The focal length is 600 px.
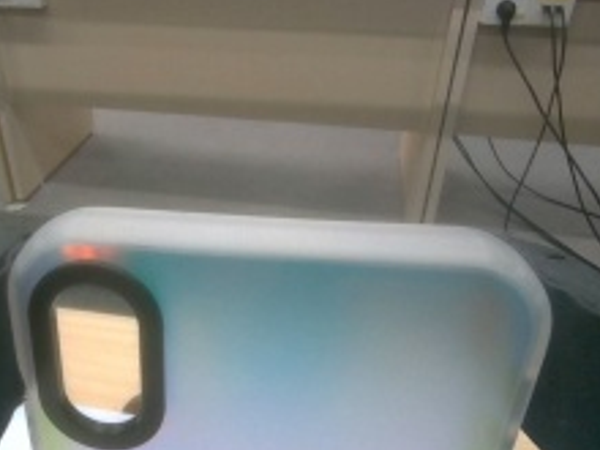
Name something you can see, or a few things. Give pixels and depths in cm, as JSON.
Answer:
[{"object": "phone case", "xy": [276, 388], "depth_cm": 8.1}]

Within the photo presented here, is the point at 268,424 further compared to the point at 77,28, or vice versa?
the point at 77,28

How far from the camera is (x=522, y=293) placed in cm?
7.8

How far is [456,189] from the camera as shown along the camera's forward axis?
1.941 m

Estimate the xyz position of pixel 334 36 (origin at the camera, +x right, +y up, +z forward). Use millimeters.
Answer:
(74, 444, 1429)

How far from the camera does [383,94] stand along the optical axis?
59.49 inches

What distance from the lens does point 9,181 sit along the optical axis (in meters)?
1.669

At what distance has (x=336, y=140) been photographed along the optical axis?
90.72 inches

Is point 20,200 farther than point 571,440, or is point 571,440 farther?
point 20,200

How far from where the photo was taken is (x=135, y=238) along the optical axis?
7.2 cm

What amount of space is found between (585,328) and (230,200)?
1.782 metres

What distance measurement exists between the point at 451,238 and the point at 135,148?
213.6cm

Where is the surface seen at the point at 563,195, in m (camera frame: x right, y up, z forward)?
(0.772, 0.090, 1.929)

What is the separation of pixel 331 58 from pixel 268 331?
57.02 inches

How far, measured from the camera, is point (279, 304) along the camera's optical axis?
7.6 cm

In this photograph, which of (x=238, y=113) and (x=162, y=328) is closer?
(x=162, y=328)

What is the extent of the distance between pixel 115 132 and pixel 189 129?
28.6cm

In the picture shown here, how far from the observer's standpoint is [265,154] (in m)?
2.153
